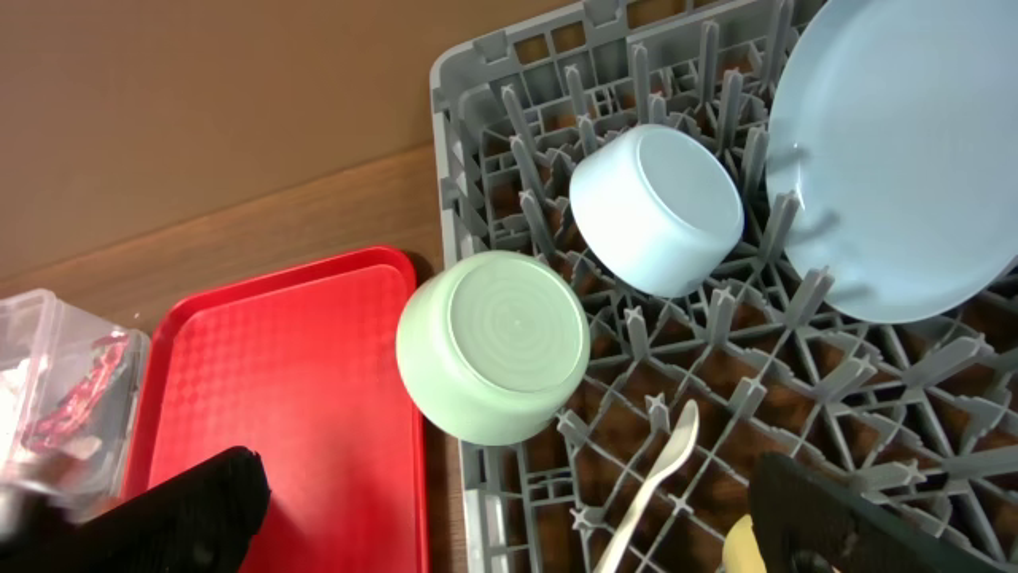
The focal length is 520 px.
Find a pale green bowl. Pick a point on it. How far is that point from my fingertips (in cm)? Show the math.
Where the fingertips would meet: pixel (503, 474), depth ~ 9.5 cm
Pale green bowl: pixel (493, 336), depth ~ 28.1 cm
Ahead = object depth - fingertip depth = 28.1 - 9.5 = 18.6 cm
Right of the fingertips ~ -0.5 cm
Down from the fingertips ~ -0.7 cm
Total distance = sqrt(ahead**2 + right**2 + down**2) = sqrt(18.6**2 + (-0.5)**2 + (-0.7)**2) = 18.6 cm
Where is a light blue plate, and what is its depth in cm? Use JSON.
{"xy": [893, 152], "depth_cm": 29.1}
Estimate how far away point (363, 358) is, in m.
0.459
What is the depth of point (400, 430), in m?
0.420
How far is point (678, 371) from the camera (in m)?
0.356
